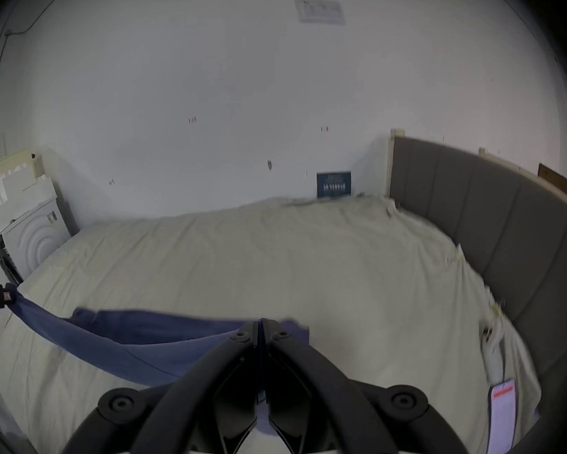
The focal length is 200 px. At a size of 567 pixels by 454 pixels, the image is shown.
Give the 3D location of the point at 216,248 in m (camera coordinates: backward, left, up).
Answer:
(-0.598, 0.213, -0.067)

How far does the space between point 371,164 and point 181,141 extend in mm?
945

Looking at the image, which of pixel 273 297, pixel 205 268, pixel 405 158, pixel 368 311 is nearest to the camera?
pixel 368 311

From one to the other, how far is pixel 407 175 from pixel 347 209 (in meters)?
0.29

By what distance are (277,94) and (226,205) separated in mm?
599

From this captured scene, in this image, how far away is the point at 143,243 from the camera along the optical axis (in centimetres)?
66.7

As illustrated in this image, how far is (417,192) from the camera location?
2.060ft

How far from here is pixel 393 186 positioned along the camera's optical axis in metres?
0.81

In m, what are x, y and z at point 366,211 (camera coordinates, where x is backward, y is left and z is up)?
(-0.729, -0.325, 0.062)

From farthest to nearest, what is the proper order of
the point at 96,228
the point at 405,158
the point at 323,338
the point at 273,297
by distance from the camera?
the point at 96,228 → the point at 405,158 → the point at 273,297 → the point at 323,338

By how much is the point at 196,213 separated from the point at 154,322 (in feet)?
2.16

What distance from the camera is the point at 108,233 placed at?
0.80 meters

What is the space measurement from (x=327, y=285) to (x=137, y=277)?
544 mm

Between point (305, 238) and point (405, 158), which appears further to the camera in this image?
point (405, 158)

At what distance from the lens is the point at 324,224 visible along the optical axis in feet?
2.22

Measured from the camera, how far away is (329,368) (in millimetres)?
59

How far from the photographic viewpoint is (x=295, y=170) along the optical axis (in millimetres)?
925

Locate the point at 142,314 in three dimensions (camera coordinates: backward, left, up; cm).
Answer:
(-34.4, 32.3, -20.2)

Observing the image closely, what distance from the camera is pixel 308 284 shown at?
428mm

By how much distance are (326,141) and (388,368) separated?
886 millimetres

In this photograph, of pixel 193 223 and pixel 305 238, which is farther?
pixel 193 223

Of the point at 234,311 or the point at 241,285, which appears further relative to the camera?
the point at 241,285

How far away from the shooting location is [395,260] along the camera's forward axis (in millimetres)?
453
